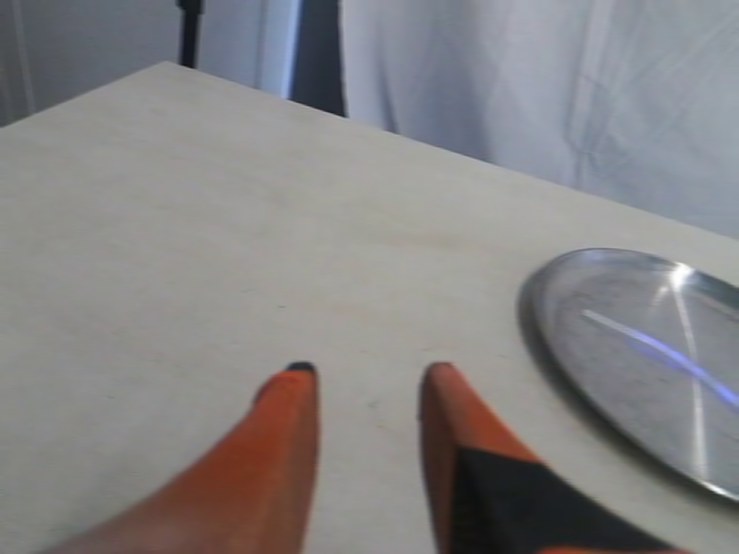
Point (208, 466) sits 3.0 inches from the camera.
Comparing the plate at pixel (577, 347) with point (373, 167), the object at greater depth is point (373, 167).
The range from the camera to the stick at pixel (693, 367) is 16.9 inches.
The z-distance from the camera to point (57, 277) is 14.6 inches.
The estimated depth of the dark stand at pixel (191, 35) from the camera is 30.5 inches.
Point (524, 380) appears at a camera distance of 15.0 inches.
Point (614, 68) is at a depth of 27.6 inches.
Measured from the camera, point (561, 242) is 21.4 inches away.
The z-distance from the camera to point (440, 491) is 3.8 inches.
